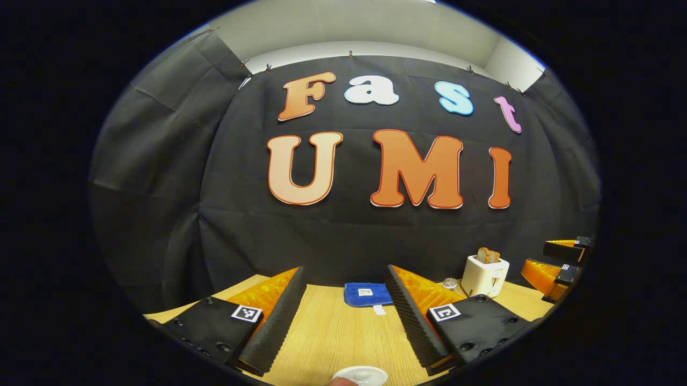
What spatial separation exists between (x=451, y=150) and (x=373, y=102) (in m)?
0.391

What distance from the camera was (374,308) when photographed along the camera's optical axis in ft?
1.471

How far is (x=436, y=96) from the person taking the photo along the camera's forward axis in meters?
0.558

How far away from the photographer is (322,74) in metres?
0.637

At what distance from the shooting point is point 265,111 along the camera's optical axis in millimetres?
627

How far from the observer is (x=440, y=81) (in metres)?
0.555

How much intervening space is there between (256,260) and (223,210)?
283 mm

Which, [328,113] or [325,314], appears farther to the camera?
[328,113]

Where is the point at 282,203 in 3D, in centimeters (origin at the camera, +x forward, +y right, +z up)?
(63.3, -24.0, -3.2)

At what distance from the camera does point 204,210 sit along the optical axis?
570mm

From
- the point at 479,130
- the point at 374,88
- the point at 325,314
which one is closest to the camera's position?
the point at 325,314

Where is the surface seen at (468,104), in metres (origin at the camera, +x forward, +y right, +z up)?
(0.522, 0.576, 0.482)

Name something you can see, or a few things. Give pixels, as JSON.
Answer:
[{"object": "round white teacup lid", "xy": [361, 375]}]

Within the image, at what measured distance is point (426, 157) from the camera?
556 mm

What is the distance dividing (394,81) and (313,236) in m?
0.864

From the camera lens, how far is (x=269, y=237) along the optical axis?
0.631 meters

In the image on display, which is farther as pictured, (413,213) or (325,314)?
(413,213)

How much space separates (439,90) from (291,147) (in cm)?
73.7
